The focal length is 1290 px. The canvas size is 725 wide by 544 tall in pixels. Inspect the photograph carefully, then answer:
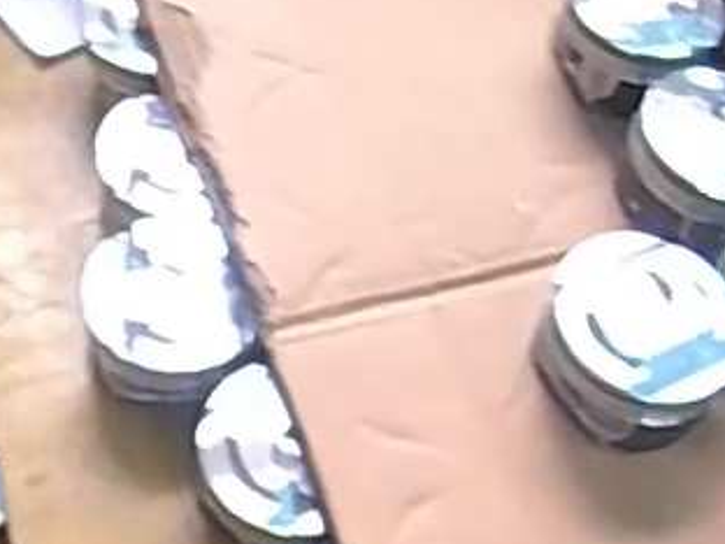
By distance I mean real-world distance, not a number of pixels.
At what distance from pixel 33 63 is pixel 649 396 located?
1.350ft

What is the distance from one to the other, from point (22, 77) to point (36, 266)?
5.45 inches

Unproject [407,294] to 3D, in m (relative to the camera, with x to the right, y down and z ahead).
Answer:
(0.022, 0.010, 0.622)

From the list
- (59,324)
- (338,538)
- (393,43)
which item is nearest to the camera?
(338,538)

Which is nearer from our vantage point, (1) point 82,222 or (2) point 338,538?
(2) point 338,538

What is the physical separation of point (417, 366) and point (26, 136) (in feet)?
0.916

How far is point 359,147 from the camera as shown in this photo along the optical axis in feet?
2.224

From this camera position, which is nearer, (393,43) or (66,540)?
(66,540)

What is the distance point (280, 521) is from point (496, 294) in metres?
0.149

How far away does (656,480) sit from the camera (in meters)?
0.587

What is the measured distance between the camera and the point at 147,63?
0.704m

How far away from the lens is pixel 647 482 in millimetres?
586

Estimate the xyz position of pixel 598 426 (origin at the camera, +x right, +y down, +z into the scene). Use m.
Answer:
(0.104, 0.068, 0.575)

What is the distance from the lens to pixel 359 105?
2.286 feet

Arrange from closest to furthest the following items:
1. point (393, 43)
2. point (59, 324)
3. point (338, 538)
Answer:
1. point (338, 538)
2. point (59, 324)
3. point (393, 43)

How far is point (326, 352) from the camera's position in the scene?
0.594m

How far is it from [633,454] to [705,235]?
0.371 feet

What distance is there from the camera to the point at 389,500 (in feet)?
1.848

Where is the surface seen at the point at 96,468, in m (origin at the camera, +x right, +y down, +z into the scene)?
(-0.127, 0.093, 0.624)

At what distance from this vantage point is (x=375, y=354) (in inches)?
23.56

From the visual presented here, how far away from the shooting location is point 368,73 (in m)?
0.712

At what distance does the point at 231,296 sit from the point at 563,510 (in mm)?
191

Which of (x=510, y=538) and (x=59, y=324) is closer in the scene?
(x=510, y=538)
